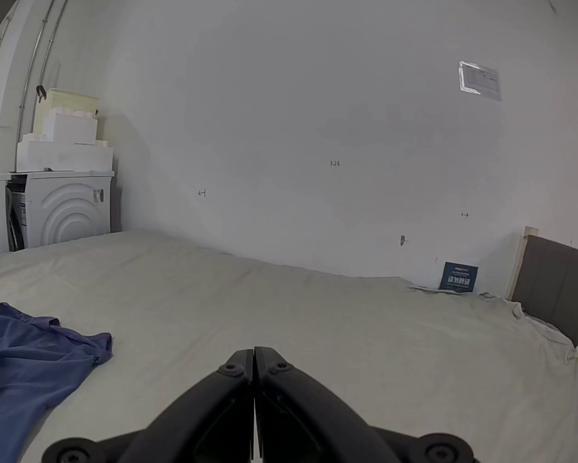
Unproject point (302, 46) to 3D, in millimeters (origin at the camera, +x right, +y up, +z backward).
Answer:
(86, 877, -1043)

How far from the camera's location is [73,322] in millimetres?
418

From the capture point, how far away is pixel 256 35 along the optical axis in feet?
3.54

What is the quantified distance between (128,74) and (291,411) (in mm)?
1948

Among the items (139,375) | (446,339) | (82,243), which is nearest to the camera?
(139,375)

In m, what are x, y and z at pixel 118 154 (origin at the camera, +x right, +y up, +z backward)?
(-1.081, 0.511, -1.387)

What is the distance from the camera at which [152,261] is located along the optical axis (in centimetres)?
88.9

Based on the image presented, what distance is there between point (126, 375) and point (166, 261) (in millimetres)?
624

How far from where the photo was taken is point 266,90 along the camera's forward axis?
3.665 feet

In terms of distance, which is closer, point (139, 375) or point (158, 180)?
point (139, 375)

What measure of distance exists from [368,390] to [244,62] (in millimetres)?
1386

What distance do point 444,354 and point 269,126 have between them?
1096 mm

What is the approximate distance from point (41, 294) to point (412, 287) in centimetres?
127.9

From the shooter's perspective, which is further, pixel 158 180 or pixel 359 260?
pixel 158 180

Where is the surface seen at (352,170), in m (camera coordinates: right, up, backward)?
(0.275, 0.261, -1.084)

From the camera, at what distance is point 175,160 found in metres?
1.28

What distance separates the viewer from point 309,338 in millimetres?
554

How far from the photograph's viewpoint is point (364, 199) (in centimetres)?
108.8

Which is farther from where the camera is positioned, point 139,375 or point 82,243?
point 82,243

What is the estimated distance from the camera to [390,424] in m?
0.32

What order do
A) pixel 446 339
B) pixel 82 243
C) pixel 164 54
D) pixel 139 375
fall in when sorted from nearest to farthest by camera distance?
pixel 139 375
pixel 446 339
pixel 82 243
pixel 164 54

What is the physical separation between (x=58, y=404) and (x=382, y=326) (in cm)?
72.4

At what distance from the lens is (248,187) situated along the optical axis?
1205 mm
